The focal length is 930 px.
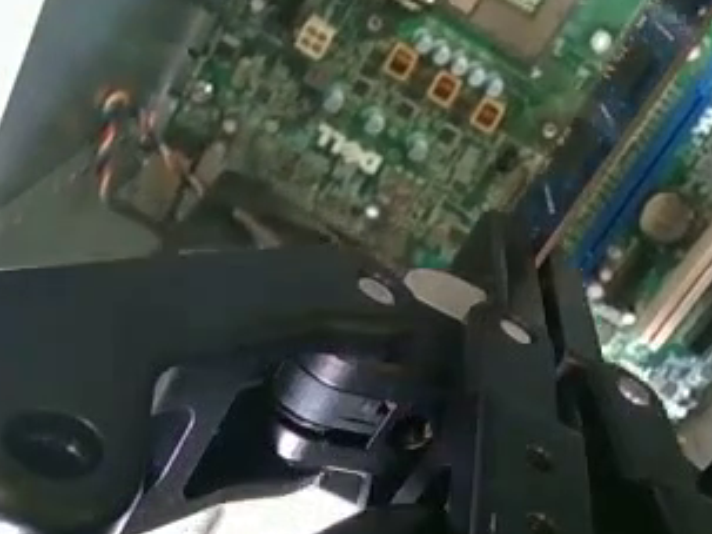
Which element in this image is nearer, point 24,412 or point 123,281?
point 24,412

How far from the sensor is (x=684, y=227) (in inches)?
13.67

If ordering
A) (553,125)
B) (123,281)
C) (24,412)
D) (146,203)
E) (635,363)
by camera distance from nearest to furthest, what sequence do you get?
(24,412) → (123,281) → (146,203) → (553,125) → (635,363)

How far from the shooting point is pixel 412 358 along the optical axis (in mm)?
114

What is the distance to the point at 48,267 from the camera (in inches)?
3.67

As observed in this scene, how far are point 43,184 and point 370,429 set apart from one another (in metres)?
0.196

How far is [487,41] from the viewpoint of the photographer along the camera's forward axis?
337 millimetres

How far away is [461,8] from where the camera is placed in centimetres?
33.2

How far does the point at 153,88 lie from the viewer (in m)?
0.363

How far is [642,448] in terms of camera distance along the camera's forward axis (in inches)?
4.24

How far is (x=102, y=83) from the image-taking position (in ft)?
0.942

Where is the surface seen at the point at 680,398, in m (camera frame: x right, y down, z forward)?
(0.140, 0.057, 0.385)

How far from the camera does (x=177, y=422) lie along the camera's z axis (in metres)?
0.094

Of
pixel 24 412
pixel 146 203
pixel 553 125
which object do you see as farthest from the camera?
pixel 553 125

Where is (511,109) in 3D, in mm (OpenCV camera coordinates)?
(58, -59, 346)

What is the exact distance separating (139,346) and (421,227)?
0.937 ft

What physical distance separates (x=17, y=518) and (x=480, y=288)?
84 millimetres

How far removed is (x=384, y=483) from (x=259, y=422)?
0.055 feet

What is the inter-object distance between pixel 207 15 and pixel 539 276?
0.235 meters

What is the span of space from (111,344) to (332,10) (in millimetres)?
272

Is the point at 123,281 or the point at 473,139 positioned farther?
the point at 473,139

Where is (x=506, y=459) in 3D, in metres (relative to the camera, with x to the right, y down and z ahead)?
(0.015, 0.019, 0.089)

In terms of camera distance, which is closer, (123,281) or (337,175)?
(123,281)
